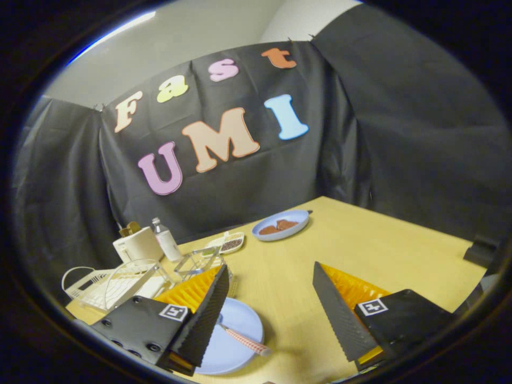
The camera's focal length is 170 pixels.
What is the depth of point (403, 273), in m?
0.175
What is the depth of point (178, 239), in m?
0.958
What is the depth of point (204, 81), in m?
0.826
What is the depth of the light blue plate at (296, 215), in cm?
57.4
